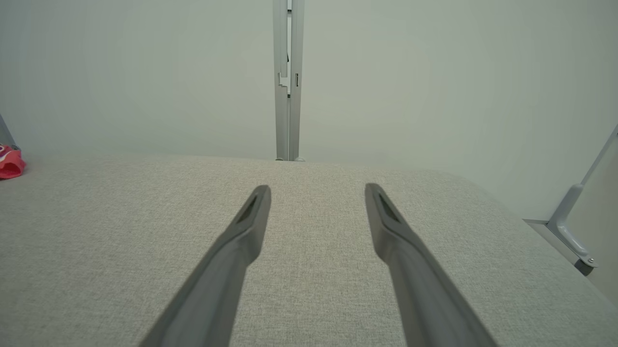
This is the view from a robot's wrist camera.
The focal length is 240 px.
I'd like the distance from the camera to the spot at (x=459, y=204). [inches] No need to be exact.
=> ~15 inches.
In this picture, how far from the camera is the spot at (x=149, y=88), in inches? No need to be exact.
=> ~28 inches.
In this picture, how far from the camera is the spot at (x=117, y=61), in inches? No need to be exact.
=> ~27 inches.
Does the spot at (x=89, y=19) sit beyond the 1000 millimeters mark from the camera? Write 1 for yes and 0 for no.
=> 0
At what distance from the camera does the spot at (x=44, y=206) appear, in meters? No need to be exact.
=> ~0.30 meters.
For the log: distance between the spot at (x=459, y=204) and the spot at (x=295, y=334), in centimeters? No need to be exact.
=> ~33 centimeters.
